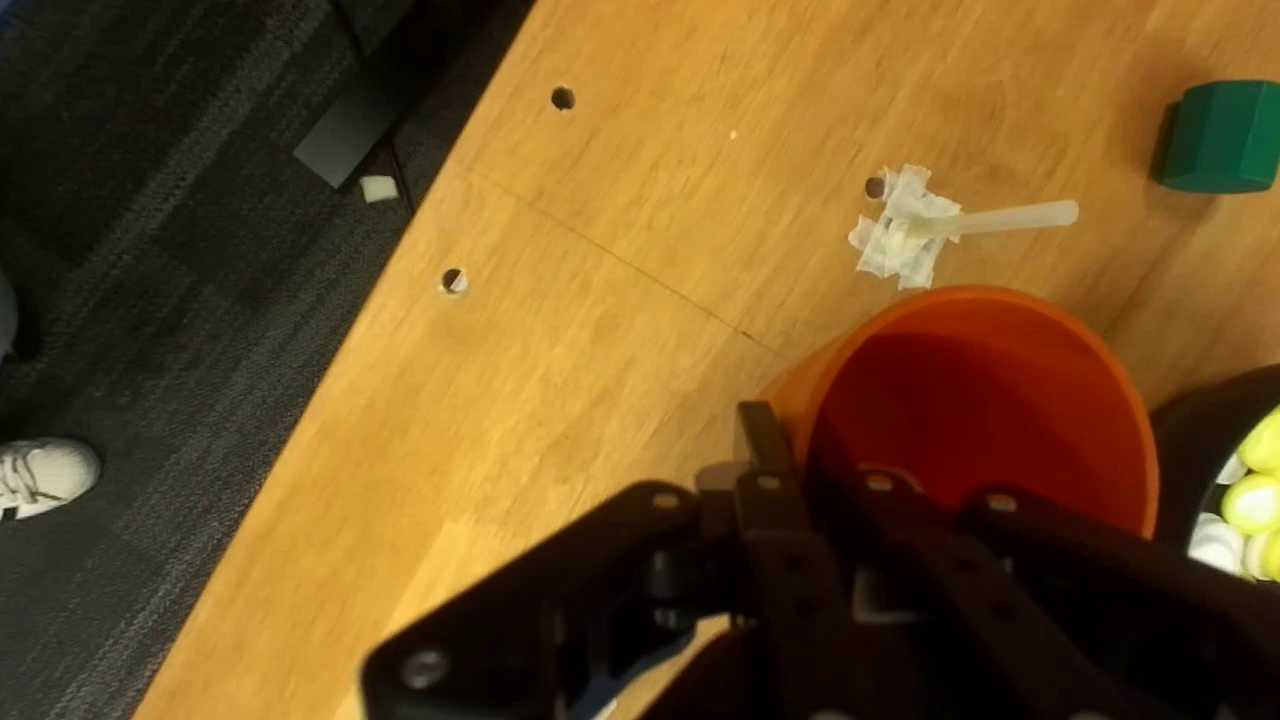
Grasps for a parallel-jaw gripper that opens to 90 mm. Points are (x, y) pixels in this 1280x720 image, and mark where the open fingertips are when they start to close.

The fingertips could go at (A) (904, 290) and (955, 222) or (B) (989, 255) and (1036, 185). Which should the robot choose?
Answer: B

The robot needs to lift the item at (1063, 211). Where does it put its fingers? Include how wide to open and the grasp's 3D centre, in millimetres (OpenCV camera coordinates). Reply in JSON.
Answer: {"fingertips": [[999, 258], [1034, 181]], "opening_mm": 27, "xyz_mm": [123, -47, 242]}

